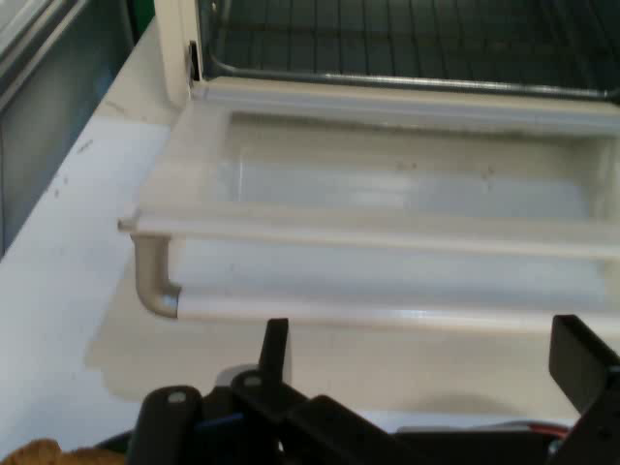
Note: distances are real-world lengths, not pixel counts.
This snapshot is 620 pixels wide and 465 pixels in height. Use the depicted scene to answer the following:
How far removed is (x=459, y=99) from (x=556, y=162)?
0.11 m

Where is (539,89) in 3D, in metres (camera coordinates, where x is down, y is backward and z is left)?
(-0.125, -0.517, -0.200)

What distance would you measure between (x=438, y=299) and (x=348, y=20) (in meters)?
0.35

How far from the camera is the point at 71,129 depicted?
85.3cm

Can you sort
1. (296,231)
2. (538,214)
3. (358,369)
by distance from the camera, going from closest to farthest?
1. (296,231)
2. (358,369)
3. (538,214)

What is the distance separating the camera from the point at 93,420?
0.38 m

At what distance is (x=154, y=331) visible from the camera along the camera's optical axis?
41.5cm

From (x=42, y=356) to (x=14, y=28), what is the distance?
0.41 m

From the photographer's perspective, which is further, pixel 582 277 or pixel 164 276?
pixel 582 277

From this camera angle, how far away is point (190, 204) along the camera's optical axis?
29.8cm

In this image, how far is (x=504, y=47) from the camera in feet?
1.84

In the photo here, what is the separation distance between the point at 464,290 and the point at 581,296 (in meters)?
0.09

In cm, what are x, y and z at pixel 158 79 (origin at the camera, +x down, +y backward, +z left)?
(-14.8, -57.2, 14.8)

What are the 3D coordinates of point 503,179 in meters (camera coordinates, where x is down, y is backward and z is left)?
(-0.045, -0.512, -0.167)

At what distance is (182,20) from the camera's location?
0.46 m

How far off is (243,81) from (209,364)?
237 millimetres

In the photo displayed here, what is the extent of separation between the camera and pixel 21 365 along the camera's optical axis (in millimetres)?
395

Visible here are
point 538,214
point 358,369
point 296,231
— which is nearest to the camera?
point 296,231

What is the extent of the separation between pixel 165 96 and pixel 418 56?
0.24m

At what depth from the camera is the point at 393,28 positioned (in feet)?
1.85

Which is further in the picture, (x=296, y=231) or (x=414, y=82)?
(x=414, y=82)

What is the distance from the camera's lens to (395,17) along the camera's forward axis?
575mm

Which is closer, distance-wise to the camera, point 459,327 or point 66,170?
point 459,327
